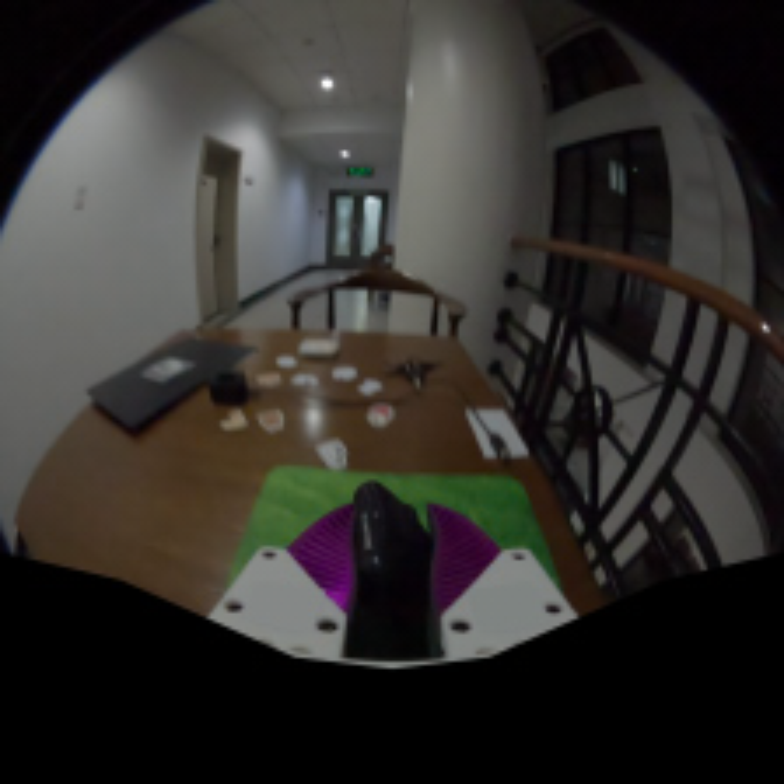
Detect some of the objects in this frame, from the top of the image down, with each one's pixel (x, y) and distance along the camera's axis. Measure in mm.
- wooden chair: [369, 278], 1248 mm
- white paper: [166, 369], 434 mm
- black laptop: [166, 376], 415 mm
- small black box: [229, 386], 375 mm
- white paper: [369, 386], 464 mm
- small white sticker: [383, 414], 398 mm
- white paper: [502, 425], 395 mm
- white paper: [334, 453], 326 mm
- green mat: [292, 498], 260 mm

